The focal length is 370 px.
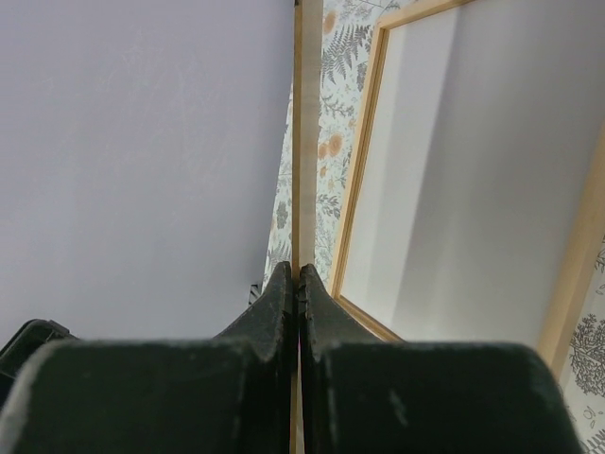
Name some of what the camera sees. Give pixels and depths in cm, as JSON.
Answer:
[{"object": "white sheet", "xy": [473, 169], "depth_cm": 39.5}]

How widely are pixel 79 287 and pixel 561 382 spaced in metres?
0.824

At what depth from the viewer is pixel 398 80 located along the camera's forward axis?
0.505m

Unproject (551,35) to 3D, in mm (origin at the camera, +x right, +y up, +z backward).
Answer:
(225, 173, -330)

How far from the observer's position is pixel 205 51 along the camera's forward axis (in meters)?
0.771

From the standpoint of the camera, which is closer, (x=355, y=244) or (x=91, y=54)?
(x=355, y=244)

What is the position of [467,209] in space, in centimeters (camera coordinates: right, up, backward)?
(18.0, 2.0, -39.9)

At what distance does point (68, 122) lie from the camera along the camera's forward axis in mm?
695

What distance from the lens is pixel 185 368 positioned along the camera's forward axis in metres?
0.033

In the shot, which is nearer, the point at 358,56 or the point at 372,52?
the point at 372,52

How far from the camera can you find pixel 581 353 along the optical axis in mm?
297

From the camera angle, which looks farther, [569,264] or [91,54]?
[91,54]

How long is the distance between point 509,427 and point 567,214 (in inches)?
13.86

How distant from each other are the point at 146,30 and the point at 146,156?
9.53 inches

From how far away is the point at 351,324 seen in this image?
8.6cm

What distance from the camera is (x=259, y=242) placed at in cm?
92.8

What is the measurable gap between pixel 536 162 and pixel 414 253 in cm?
17.4

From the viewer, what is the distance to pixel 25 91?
65.6 cm
